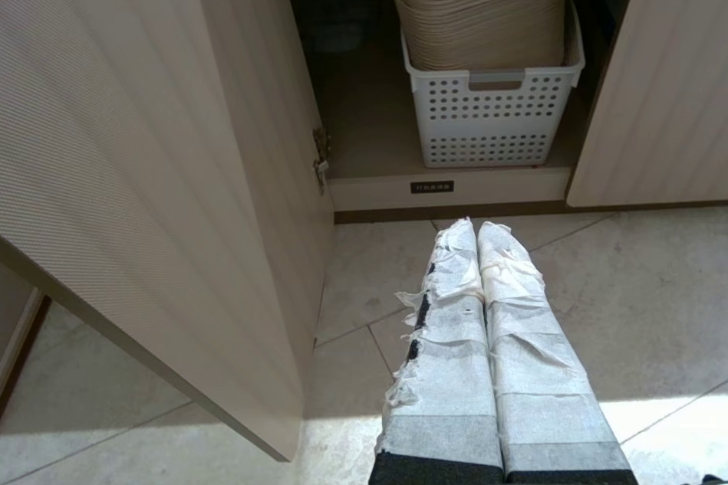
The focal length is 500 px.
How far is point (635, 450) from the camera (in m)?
0.698
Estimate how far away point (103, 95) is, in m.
0.269
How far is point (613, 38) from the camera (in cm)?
60.1
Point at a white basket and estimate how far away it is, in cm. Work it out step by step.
Location: (485, 127)
Endpoints: (415, 108), (578, 75)
Apparent size = √((578 - 415)² + (108 - 75)²) = 166 px
Real size ≈ 24.6 cm
Depth = focal length · real size / apparent size = 500 · 24.6 / 166 = 74.1 cm
